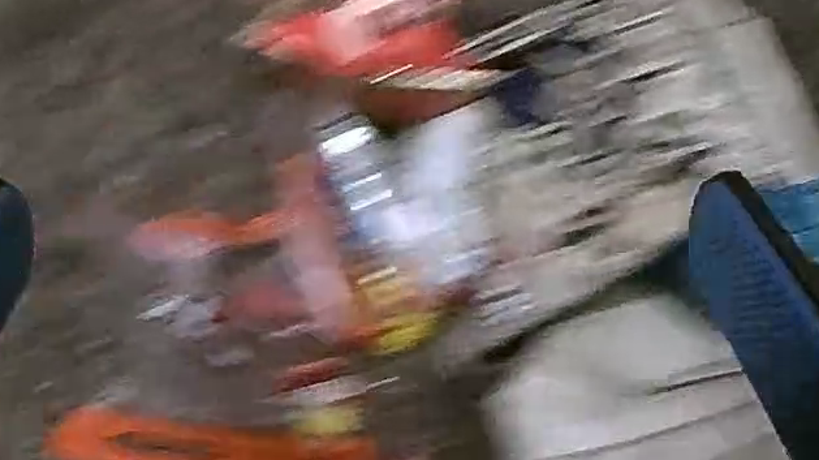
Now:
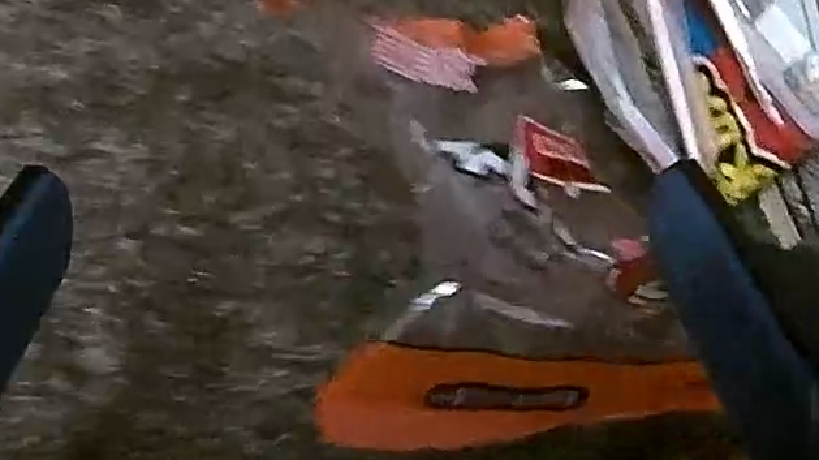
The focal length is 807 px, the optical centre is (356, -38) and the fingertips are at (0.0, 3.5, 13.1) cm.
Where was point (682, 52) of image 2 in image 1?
[331, 242]
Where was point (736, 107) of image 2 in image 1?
[390, 277]
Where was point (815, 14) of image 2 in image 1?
[458, 203]
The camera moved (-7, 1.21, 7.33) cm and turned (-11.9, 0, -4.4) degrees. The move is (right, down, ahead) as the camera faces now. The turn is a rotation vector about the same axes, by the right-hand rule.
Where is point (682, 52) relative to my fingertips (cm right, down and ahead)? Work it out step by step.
Same point in image 1: (331, 242)
Lens distortion: large, but it has little effect on this depth
With the camera's turn undone = (331, 242) rotated by (11.9, 0, 4.4) degrees = (318, 62)
Shift in x = 318 - 682 = -364 px
Pixels from centre = 318 - 356 = -38 px
Depth = (focal length * move right - pixels from centre * move ahead) / shift = (807 * (-7) - (-38) * 7.33) / (-364) = (-5649 - (-278.54)) / (-364) = -5370.46 / (-364) = 14.8 cm
Right of the camera ≈ 6.4 cm
Down from the camera ≈ 1.8 cm
Offset = (right, down, depth) - fingertips = (6.4, 1.8, 14.8) - (0.0, 3.5, 13.1) = (6.4, -1.7, 1.7) cm
Between the fingers? no
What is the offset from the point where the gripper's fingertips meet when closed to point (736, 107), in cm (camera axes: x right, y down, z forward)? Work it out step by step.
Same point in image 1: (390, 277)
Lens distortion: too large to triangulate
Estimated depth ≈ 13.9 cm
Right of the camera ≈ 7.2 cm
Down from the camera ≈ 2.7 cm
Offset = (right, down, depth) - fingertips = (7.2, 2.7, 13.9) - (0.0, 3.5, 13.1) = (7.2, -0.8, 0.8) cm
Between the fingers? no
